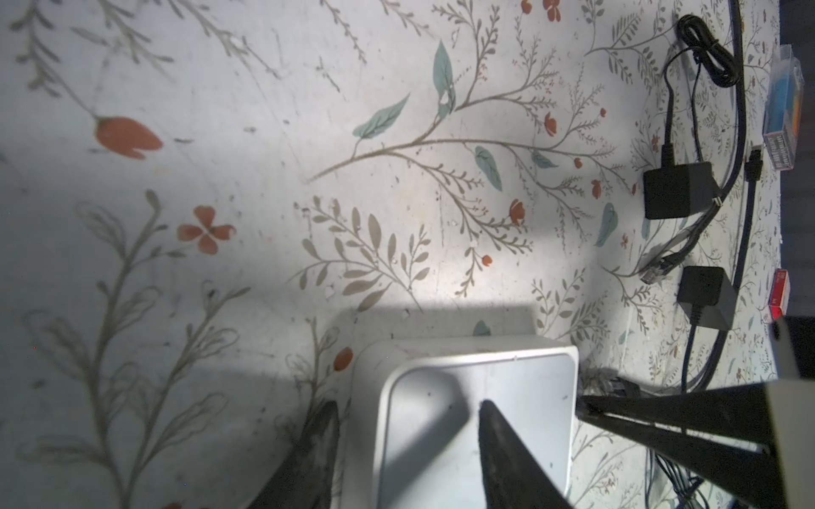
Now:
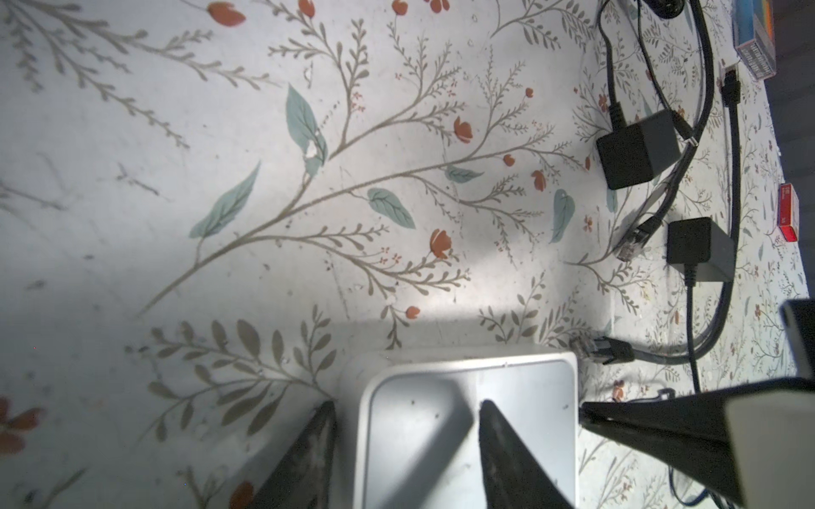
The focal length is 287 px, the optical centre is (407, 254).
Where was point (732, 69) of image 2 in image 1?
[758, 149]
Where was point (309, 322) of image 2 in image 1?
[416, 237]
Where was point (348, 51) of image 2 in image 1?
[484, 29]
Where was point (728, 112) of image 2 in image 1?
[747, 188]
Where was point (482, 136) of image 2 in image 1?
[563, 135]
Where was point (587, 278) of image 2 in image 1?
[615, 287]
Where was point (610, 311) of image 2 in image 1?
[626, 324]
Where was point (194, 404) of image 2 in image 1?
[328, 268]
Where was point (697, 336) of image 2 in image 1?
[688, 377]
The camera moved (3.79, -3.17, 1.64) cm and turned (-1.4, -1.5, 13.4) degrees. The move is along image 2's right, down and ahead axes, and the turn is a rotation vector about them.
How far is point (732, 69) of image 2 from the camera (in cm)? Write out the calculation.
In image 1: (758, 149)
Lens distortion: small, but non-square pixels can throw off triangulation
Estimated depth ≈ 32.2 cm
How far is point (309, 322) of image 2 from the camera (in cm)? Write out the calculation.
In image 1: (416, 237)
Lens distortion: small
With the camera's turn undone = (416, 237) rotated by (1.4, 1.5, -13.4) degrees = (418, 227)
Shift in x = 418 - 309 = 109 px
Pixels from centre = 418 - 407 = 11 px
Depth = (focal length * move right - pixels from centre * move ahead) / shift = (287 * 3.79 - 11 * 1.64) / 109 = (1087.73 - 18.04) / 109 = 1069.69 / 109 = 9.8 cm
